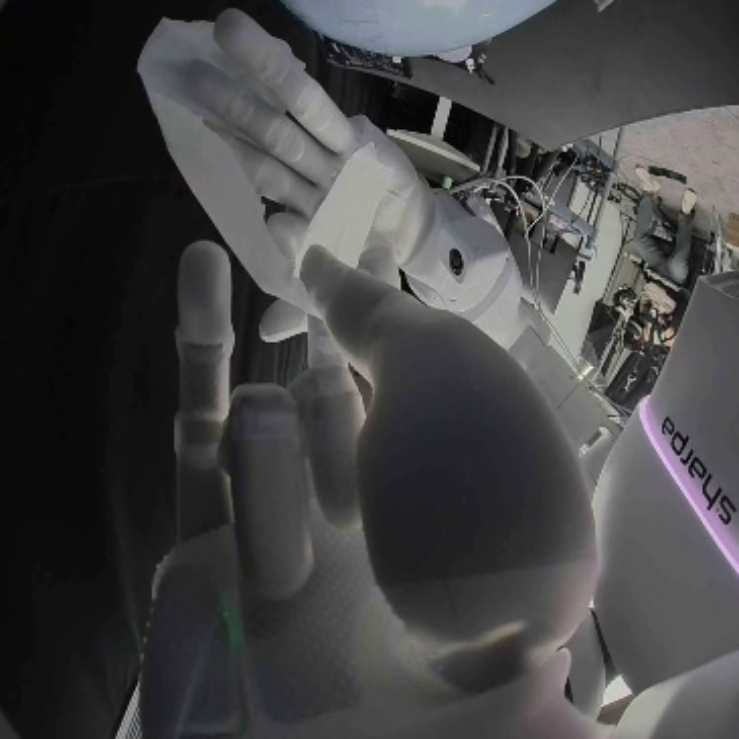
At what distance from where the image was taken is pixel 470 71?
349 millimetres

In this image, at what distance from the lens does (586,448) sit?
39.4cm

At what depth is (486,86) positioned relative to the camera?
1.263 ft

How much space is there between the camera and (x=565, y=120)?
1.144ft

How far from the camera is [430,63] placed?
38.8 centimetres

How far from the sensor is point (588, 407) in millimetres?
404

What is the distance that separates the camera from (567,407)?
16.39 inches

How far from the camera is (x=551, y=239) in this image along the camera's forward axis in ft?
4.179

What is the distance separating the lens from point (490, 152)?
1.277 m
